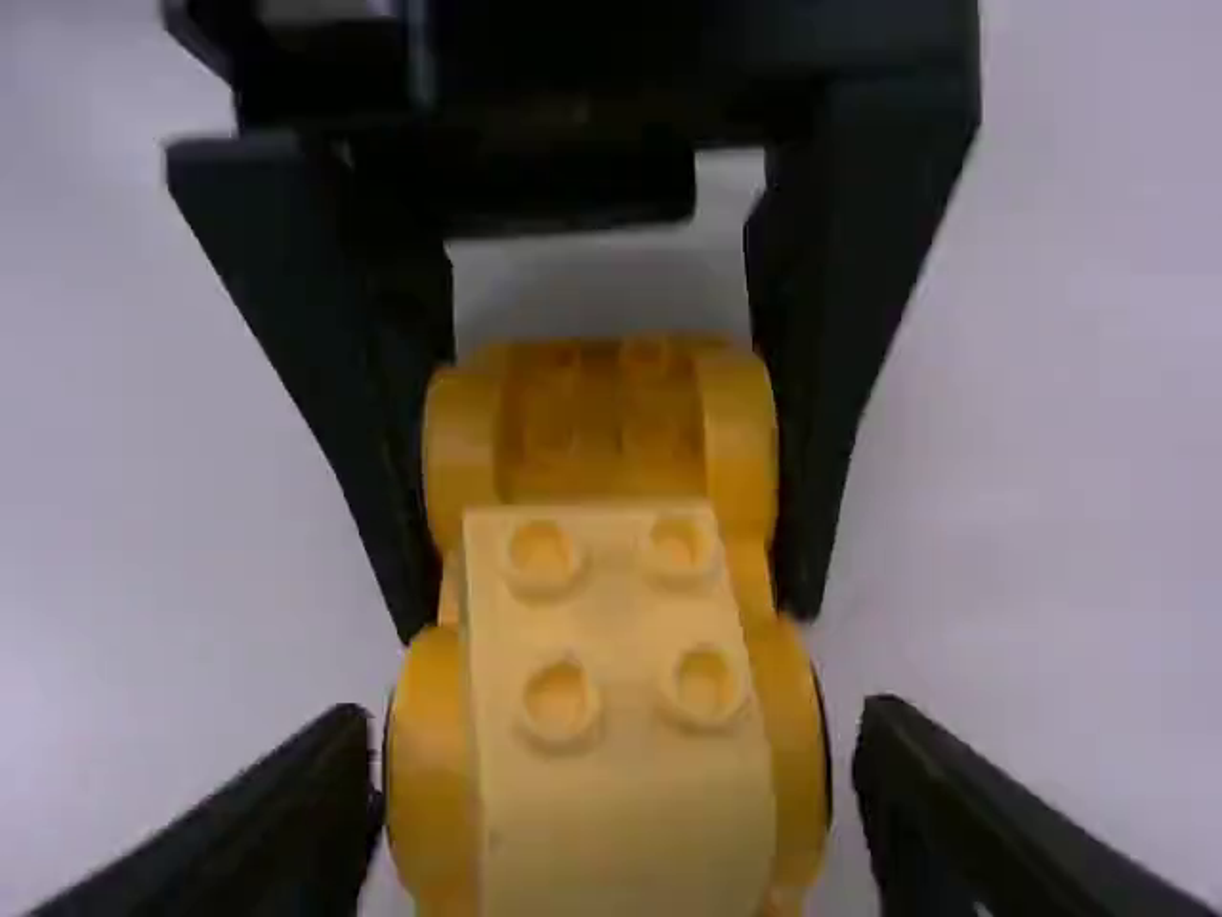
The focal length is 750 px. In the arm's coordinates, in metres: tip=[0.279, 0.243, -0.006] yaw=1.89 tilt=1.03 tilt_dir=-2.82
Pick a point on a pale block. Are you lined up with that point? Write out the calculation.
Pale block: pixel (621, 669)
Where the gripper would land if it went straight down: (618, 741)
Gap right in the picture ≈ 0.001 m
Gap up in the picture ≈ 0.005 m
Picture right, in the arm's axes = (cos(yaw), sin(yaw)) = (cos(1.89), sin(1.89)) = (-0.314, 0.949)
Picture up, in the arm's axes = (-sin(yaw), cos(yaw)) = (-0.949, -0.314)
Move = gap right × picture right + gap up × picture up = 0.001 × (-0.314, 0.949) + 0.005 × (-0.949, -0.314) = (-0.005, -0.001) m
New position = tip + move = (0.279, 0.243) + (-0.005, -0.001) = (0.274, 0.242) m
Length of the move = √((-0.005)² + (-0.001)²) = 0.005 m
Lined up (within 0.02 m)? 0.005 < 0.02, so yes
